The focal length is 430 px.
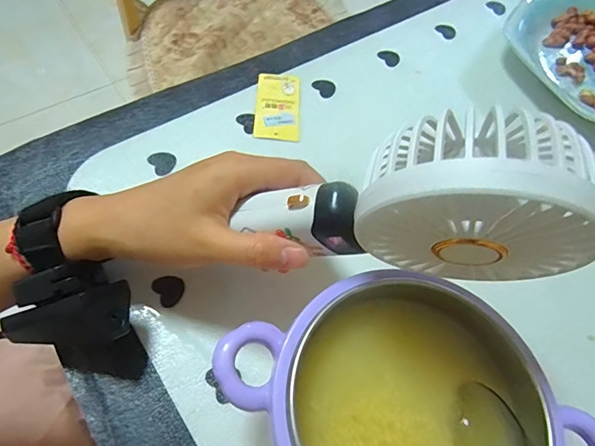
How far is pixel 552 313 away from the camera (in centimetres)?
39.3

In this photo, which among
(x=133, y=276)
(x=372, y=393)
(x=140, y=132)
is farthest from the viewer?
(x=140, y=132)

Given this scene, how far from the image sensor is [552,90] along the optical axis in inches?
16.70

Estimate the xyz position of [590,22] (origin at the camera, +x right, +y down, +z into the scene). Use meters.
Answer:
(0.297, -0.204, 0.456)

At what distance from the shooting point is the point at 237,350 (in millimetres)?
200

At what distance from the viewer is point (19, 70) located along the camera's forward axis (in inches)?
68.09

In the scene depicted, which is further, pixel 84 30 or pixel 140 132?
pixel 84 30

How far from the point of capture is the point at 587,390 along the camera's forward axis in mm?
367

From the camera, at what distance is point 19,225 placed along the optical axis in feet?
0.756

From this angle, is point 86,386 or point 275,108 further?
point 275,108

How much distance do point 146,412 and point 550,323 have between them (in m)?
0.343

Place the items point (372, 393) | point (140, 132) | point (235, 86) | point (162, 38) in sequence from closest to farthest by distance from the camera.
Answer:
point (372, 393), point (140, 132), point (235, 86), point (162, 38)

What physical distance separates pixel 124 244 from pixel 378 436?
0.160 metres

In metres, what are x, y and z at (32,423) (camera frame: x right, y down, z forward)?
(-0.281, 0.212, 0.444)

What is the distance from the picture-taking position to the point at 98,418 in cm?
24.0

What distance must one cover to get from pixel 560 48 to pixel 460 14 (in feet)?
0.339

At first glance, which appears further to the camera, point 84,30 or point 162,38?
point 84,30

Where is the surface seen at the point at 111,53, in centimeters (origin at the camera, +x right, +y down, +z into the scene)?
(-81.0, -73.4, 183.6)

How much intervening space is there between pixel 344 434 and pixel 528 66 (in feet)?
1.305

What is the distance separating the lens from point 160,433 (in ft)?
0.791

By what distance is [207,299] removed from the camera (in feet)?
0.931

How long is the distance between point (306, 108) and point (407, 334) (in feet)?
0.723

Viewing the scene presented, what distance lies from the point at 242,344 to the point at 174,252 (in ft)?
0.203
